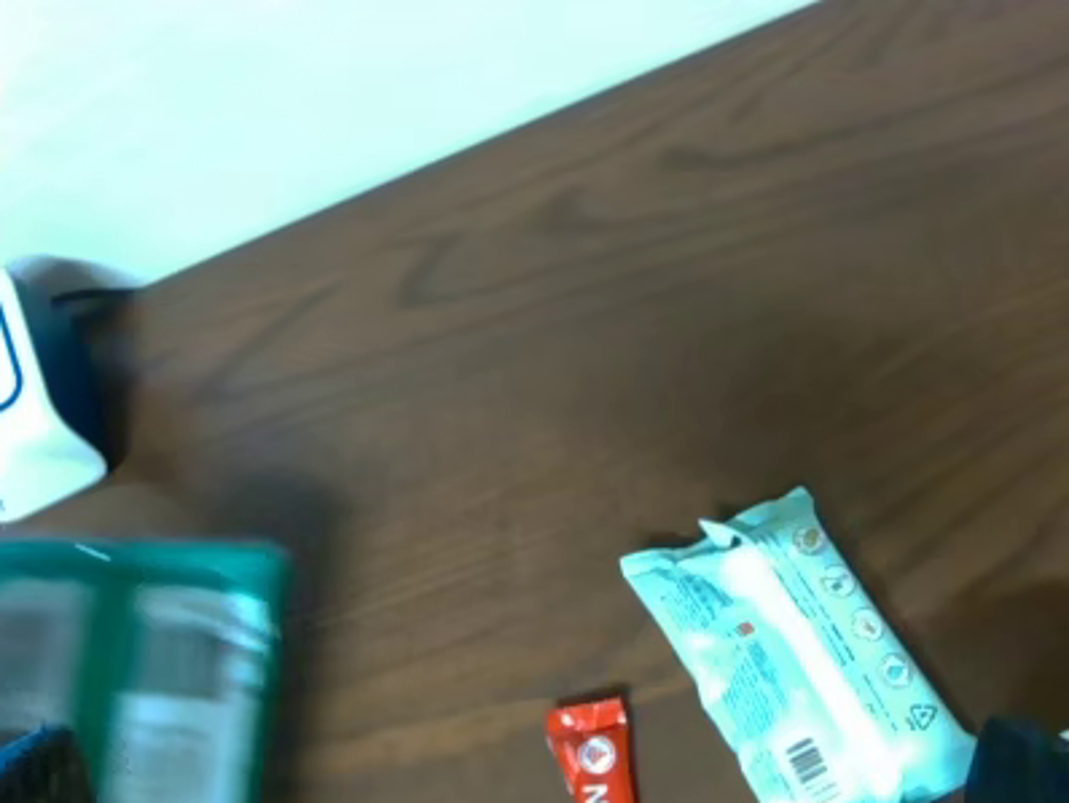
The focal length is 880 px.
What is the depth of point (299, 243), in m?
0.549
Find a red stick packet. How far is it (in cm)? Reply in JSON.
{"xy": [584, 726], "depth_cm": 36.6}
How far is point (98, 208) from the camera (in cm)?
52.2
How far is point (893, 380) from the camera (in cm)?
39.2
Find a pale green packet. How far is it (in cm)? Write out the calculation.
Pixel: (852, 747)
Endpoints: (710, 714), (884, 623)
Size in pixels = √((884 - 710)² + (714 - 623)²) = 196 px
Real size ≈ 7.4 cm
Depth = focal length · real size / size in pixels = 880 · 7.4 / 196 = 33.2 cm
